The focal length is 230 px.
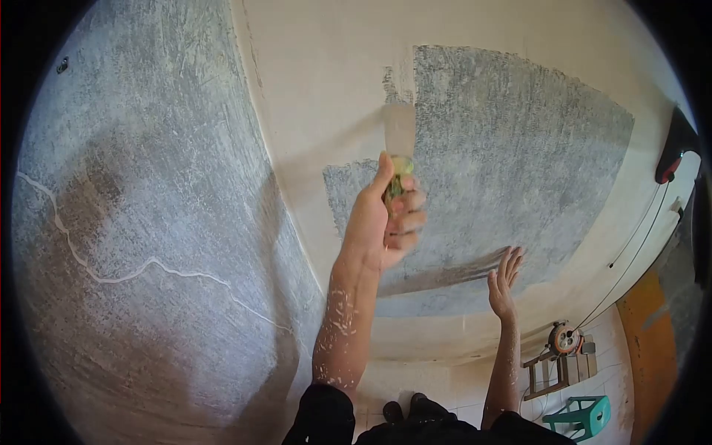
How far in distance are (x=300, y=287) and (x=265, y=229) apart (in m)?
0.190

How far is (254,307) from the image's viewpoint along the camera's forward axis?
29.6cm

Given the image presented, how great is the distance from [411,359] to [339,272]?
47.89 inches

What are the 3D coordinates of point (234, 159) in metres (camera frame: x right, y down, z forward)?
(-0.160, -0.090, 0.245)

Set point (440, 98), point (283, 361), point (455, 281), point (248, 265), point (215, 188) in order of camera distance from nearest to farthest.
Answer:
point (215, 188)
point (440, 98)
point (248, 265)
point (283, 361)
point (455, 281)

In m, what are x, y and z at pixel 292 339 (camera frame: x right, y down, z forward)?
(-0.142, 0.222, 0.416)

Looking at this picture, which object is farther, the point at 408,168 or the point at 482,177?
the point at 482,177

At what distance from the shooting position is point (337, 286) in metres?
0.261

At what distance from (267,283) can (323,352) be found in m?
0.138

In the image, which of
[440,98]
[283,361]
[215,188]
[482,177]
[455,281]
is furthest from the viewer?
[455,281]

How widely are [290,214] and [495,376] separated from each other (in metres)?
0.560

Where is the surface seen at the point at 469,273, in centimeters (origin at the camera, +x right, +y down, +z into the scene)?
(26.5, 10.4, 51.1)

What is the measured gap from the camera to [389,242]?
24.6cm

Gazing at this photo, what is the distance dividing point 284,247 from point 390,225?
0.767 ft

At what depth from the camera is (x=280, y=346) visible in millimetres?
364

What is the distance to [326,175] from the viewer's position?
35.0 cm

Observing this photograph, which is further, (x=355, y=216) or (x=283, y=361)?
(x=283, y=361)

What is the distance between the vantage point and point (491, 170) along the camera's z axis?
1.026 ft

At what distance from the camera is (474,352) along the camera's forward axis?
1076mm

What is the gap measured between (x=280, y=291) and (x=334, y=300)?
0.512 feet

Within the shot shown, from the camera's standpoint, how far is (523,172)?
30.3 centimetres

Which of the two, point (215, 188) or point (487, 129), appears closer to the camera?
point (215, 188)

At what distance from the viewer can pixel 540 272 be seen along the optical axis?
0.498 metres
